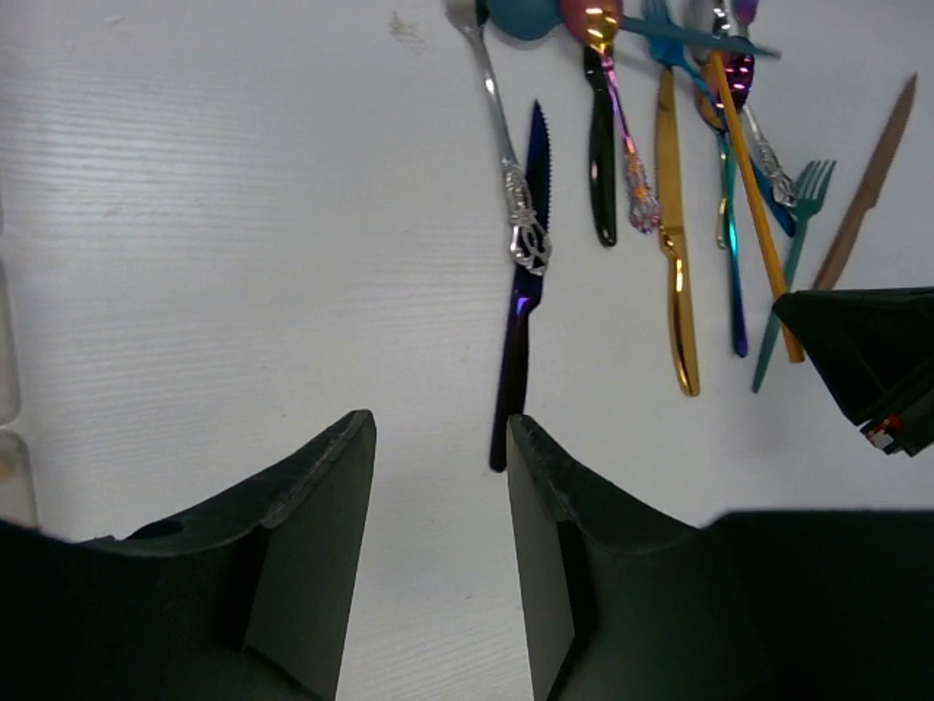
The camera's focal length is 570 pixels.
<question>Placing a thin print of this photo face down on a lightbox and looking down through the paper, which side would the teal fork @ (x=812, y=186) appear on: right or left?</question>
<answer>left</answer>
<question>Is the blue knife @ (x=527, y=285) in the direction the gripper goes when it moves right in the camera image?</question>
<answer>yes</answer>
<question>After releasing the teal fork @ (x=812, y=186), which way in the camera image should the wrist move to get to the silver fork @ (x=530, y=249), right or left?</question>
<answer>left</answer>
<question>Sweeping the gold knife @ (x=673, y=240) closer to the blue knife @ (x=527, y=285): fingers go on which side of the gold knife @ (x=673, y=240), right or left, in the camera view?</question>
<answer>right</answer>
